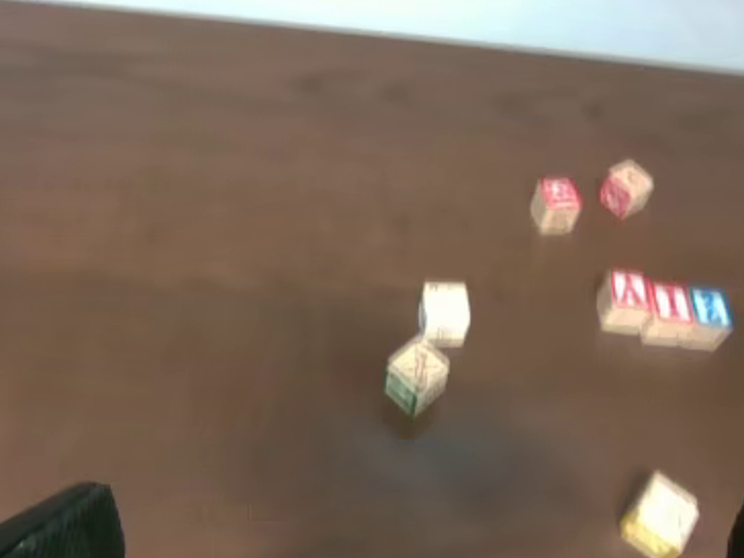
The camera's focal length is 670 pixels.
Query: Right or left: which way to slide the gripper toward the plain pale block near (444, 303)?
Result: Right
Query: I need to line up with the red-marked cube near (626, 291). How far sideways, in cm? Round it. Don't use digits.
Result: Right fifteen centimetres
Query: How far ahead, along the approach direction, is the plain pale block near (444, 303) from the gripper fingers, in cm? Round it. Don't use digits.
Result: Thirty-three centimetres
